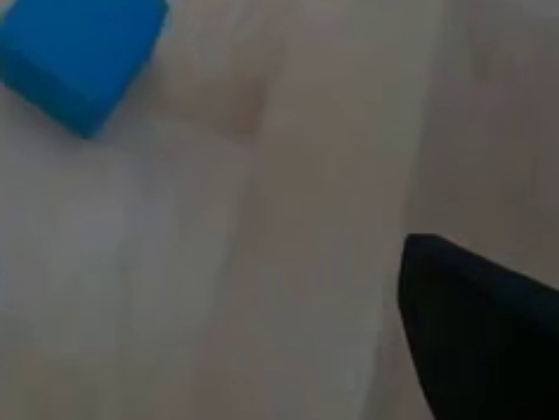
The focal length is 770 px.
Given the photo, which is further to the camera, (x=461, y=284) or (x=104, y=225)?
(x=104, y=225)

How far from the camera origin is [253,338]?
19.2 cm

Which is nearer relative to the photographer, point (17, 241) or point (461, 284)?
point (461, 284)

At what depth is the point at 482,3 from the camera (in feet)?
0.757

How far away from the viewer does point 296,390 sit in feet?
0.631

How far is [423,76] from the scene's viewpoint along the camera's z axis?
220 millimetres

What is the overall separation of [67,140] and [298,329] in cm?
7.3

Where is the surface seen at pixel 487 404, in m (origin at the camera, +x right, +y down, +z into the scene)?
(0.022, 0.021, 0.092)

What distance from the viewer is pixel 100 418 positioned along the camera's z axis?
0.177 metres

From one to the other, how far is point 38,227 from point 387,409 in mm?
95

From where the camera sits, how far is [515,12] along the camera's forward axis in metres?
0.233

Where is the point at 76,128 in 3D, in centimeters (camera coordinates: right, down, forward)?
(-5.0, -2.0, 18.3)

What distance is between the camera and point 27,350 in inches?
6.87

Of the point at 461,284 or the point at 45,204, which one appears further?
the point at 45,204

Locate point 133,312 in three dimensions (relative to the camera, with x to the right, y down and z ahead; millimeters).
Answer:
(-35, 25, 184)

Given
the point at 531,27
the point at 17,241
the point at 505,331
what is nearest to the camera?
the point at 505,331

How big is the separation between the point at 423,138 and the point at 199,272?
2.83 inches

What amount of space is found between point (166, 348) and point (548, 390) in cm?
11.7

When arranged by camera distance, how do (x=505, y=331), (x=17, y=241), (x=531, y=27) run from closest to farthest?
(x=505, y=331) < (x=17, y=241) < (x=531, y=27)

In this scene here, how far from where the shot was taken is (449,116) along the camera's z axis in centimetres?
22.0

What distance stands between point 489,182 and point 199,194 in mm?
79

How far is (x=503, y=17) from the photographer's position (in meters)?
0.232
